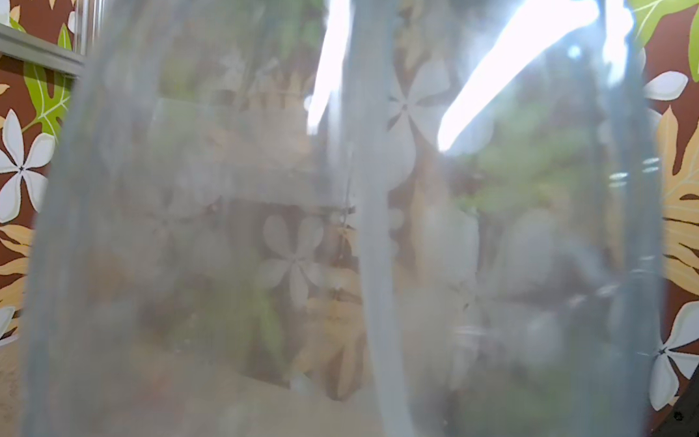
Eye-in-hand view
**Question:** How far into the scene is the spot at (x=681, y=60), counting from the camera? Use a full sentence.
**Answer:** The distance between the lens and the spot at (x=681, y=60) is 58.8 cm.

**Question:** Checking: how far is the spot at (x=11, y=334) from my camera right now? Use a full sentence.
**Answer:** The camera is separated from the spot at (x=11, y=334) by 60.9 cm.

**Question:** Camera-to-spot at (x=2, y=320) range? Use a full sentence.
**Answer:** The spot at (x=2, y=320) appears at a camera distance of 59.2 cm.

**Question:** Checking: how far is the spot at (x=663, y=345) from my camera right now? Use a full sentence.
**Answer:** Relative to the camera, the spot at (x=663, y=345) sits at a depth of 61.2 cm.

